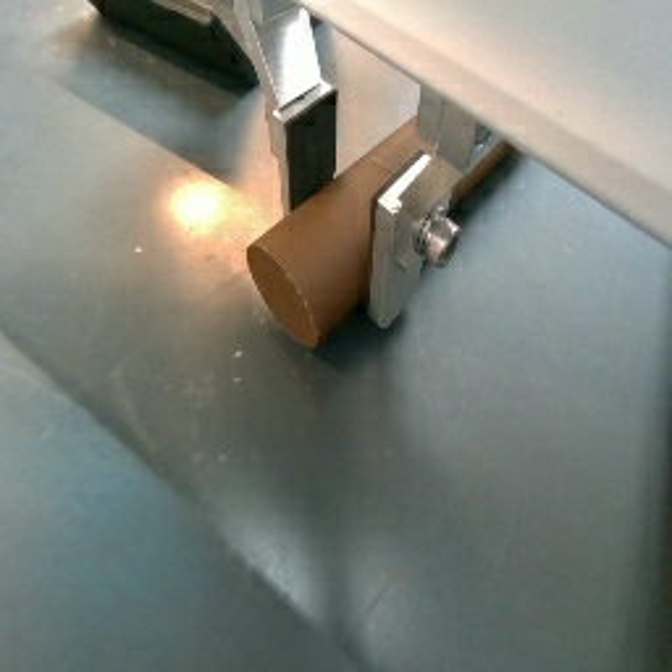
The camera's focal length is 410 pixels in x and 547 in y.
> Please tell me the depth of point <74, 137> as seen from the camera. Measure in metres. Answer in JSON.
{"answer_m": 0.193}
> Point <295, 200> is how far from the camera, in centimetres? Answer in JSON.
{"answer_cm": 14.8}
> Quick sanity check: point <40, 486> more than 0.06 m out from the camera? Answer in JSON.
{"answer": true}
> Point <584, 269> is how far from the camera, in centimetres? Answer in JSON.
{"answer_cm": 16.3}
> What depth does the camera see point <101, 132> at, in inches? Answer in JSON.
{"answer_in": 7.7}
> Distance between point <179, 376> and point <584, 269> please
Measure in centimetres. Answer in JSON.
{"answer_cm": 15.8}
